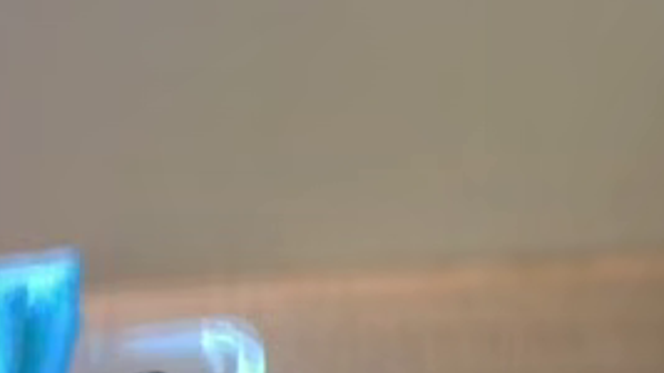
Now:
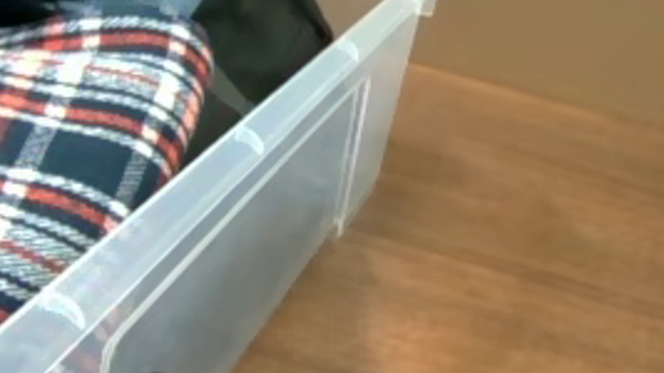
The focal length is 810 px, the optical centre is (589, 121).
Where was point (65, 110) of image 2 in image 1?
out of view
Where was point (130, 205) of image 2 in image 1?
out of view
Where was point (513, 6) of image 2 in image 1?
[368, 208]
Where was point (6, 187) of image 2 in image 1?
out of view
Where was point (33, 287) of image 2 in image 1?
out of view
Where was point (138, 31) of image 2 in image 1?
out of view
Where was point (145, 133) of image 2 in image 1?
out of view
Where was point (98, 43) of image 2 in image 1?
out of view
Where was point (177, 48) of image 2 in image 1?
out of view
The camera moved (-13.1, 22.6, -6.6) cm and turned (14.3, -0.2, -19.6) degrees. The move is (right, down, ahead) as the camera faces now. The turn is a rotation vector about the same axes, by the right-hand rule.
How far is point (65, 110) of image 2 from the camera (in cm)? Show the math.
In image 1: out of view, so can't triangulate
Depth by eye: about 24.3 cm
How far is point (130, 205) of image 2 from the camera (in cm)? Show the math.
In image 1: out of view, so can't triangulate
Depth by eye: about 24.3 cm
